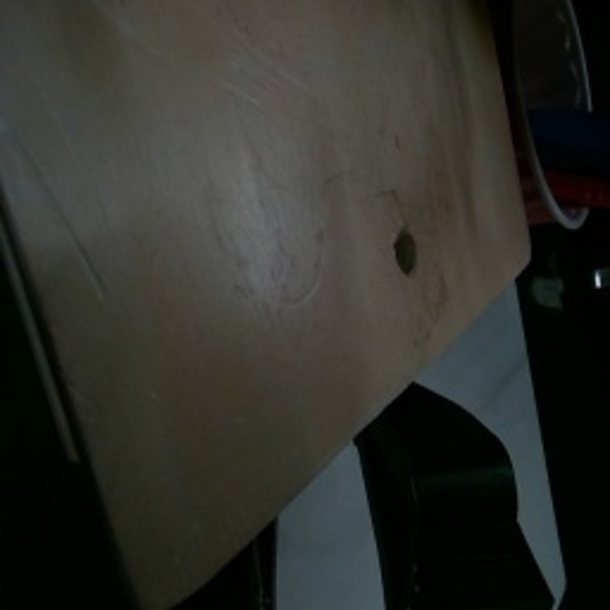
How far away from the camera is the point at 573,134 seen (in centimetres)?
18.3

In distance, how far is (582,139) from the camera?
0.594 ft

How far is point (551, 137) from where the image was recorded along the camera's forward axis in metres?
0.187

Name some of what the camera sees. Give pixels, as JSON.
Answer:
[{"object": "drawer", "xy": [241, 263]}]
